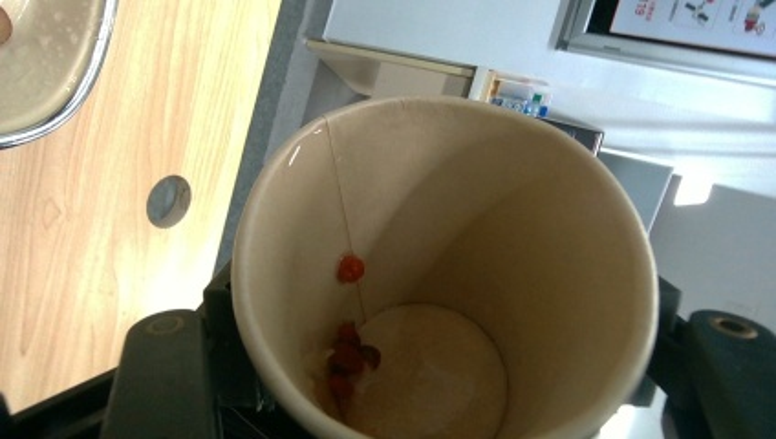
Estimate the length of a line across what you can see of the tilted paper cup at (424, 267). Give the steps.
Real span ≈ 7.4 cm
Edges: (233, 267), (654, 267)
Apparent span = 654 - 233 = 421 px
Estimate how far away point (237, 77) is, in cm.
39.0
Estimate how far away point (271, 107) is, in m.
1.452
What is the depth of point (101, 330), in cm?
32.7
